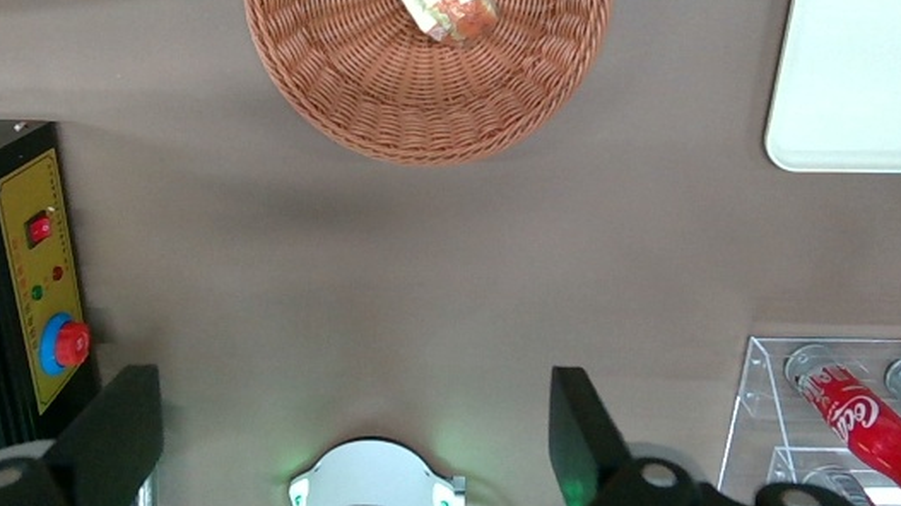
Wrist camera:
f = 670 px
Where does the basket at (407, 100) lie vertically with respect to the gripper's line of approach, according to the wrist camera? -> 0.037 m up
If I wanted my jaws lined up with the basket, how far would I slide sideways? -> 0.013 m right
Please estimate how far the basket lies ahead of the gripper tips along its pointing axis. -> 0.447 m
